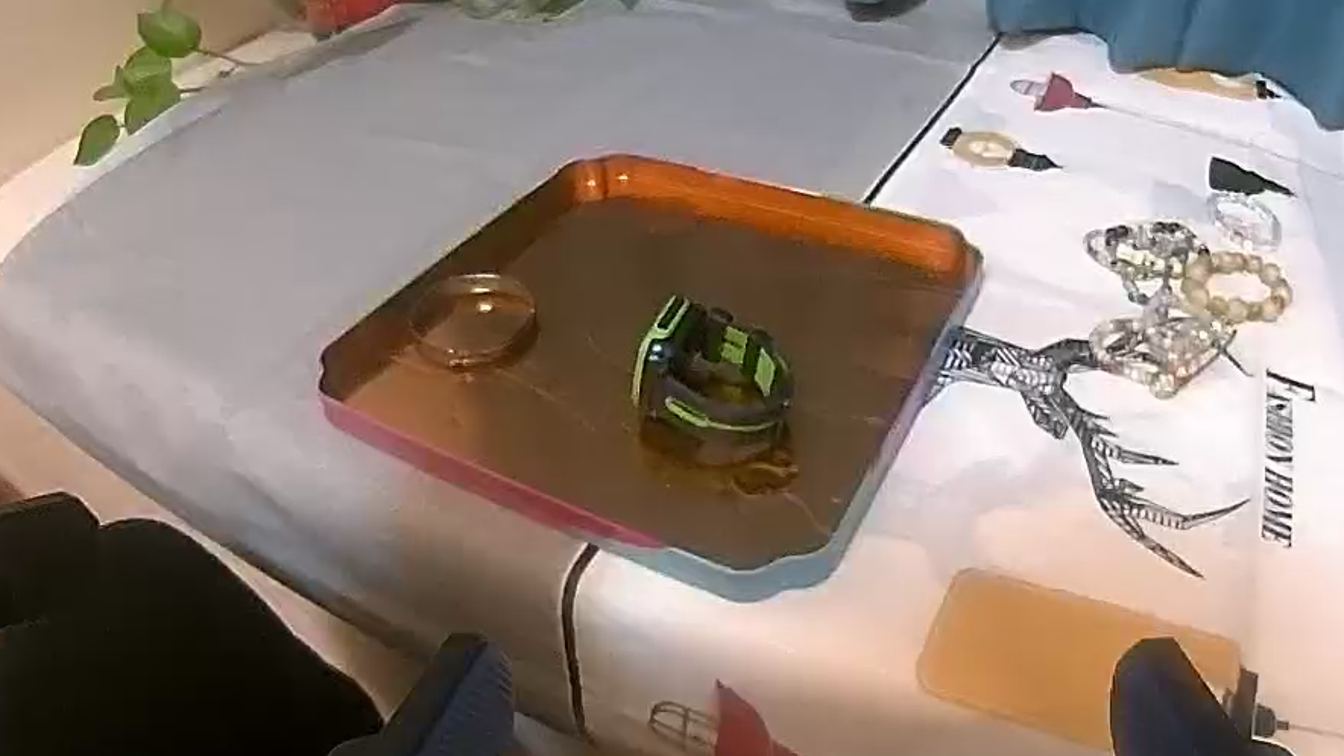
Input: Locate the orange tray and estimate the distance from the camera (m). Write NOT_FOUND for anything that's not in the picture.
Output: (769,205), 0.523 m
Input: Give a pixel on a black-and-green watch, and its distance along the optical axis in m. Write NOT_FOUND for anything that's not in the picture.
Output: (709,378), 0.393 m
